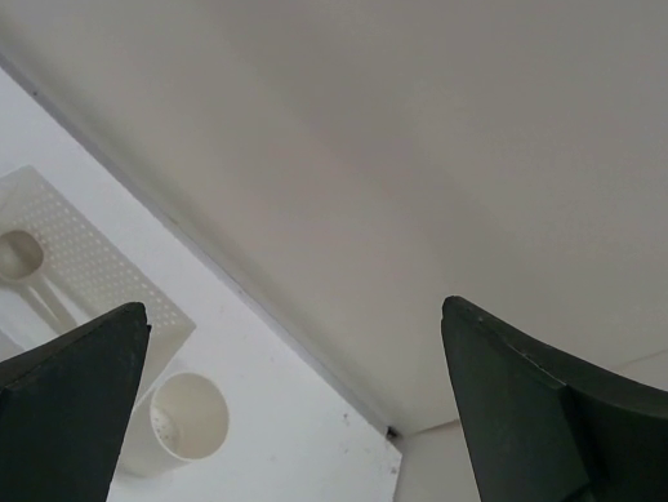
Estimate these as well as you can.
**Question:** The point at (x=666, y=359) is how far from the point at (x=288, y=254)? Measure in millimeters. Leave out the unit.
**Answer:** 423

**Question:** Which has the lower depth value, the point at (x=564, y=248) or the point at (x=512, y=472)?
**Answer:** point at (x=512, y=472)

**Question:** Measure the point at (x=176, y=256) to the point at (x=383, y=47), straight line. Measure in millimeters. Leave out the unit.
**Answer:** 331

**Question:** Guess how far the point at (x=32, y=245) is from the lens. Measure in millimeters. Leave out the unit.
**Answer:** 440

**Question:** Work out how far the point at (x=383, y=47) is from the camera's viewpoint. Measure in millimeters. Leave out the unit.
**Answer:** 451

